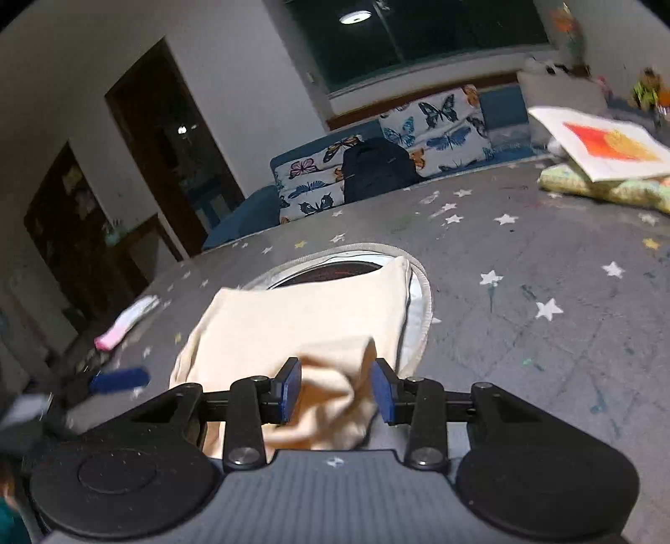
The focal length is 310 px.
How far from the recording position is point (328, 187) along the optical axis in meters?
1.69

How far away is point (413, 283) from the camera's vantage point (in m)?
0.30

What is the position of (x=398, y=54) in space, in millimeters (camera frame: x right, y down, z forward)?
(521, -1918, 1947)

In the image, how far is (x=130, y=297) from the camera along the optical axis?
213.0 cm

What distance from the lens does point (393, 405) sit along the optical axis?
3.53 inches

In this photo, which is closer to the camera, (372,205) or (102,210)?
(372,205)

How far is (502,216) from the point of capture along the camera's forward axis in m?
0.33

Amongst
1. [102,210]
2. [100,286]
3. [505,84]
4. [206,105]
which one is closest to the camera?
[505,84]

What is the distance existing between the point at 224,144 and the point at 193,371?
2.13 metres

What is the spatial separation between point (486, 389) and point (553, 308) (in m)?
0.17

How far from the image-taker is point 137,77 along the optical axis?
175.1cm

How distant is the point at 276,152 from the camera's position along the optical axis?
6.520 ft

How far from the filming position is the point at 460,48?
1792 millimetres

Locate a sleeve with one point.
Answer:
(331,377)

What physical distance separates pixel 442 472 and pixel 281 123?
7.146 ft

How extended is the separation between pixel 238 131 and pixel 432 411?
228.4 centimetres

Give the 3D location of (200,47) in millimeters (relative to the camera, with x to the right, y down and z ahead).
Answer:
(-941, -1710, 1532)

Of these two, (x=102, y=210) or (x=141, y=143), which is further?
(x=102, y=210)
